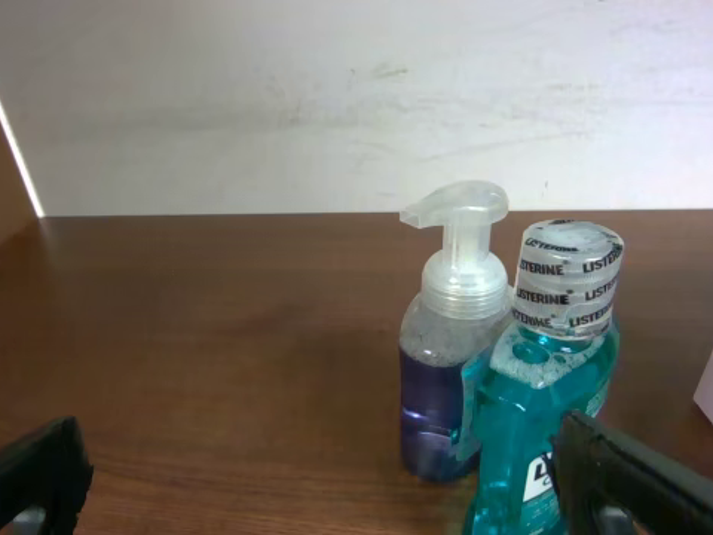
### Please determine how far apart the point at column 302, row 37 and the point at column 435, row 122 are. (in mm) Format: JSON
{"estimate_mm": 179}

### distance camera the point at column 198, row 271
(in mm) Format: JSON
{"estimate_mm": 526}

### Give me the depth of the point at column 302, row 37. (in mm) Format: JSON
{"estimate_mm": 536}

### What's the distance from my viewpoint to the point at column 280, row 418? (in mm) Format: JSON
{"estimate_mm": 334}

### What distance separates the point at column 280, row 418 from the point at column 213, row 294? (in mm) Format: JSON
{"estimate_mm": 189}

### quick check: the point at column 681, row 415 or the point at column 435, row 122 closer to cam? Format: JSON
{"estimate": "point at column 681, row 415"}

### From the camera's viewpoint, is the point at column 213, row 294 closer in than the point at column 236, row 254? Format: JSON
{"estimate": true}

### The point at column 681, row 415 is how far from the point at column 198, row 271? (in mm) Format: JSON
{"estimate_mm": 444}

